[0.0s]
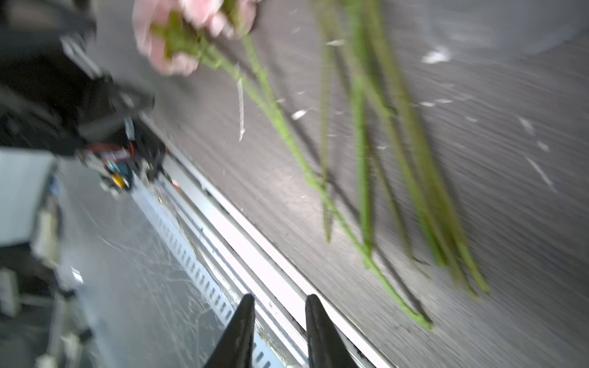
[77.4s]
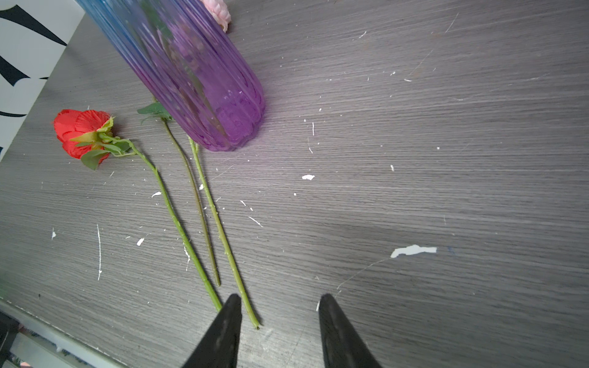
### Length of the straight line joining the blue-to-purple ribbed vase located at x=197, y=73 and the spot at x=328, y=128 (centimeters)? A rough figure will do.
14 cm.

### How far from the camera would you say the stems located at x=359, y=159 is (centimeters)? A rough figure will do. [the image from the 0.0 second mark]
17 cm.

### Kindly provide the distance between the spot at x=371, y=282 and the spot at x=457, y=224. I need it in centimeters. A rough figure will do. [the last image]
8 cm.

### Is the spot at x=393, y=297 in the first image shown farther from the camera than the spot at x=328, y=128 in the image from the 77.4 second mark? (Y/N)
N.

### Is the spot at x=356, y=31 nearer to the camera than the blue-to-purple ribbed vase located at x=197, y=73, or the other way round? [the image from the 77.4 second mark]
The blue-to-purple ribbed vase located at x=197, y=73.

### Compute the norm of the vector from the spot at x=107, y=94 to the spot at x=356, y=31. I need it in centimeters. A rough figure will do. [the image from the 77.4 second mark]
48 cm.

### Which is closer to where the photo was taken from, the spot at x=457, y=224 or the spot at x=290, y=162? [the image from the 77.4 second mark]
The spot at x=457, y=224.

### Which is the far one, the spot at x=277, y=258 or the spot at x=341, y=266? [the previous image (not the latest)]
The spot at x=277, y=258.

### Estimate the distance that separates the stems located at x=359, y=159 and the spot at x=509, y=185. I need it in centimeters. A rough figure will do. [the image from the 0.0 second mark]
9 cm.

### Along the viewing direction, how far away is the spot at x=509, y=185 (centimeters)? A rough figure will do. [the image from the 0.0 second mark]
13 cm.

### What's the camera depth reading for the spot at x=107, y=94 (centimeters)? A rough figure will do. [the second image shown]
42 cm.

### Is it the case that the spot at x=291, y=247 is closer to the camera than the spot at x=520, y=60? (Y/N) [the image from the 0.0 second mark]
N.

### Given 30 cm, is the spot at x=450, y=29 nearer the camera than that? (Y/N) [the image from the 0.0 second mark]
Y.

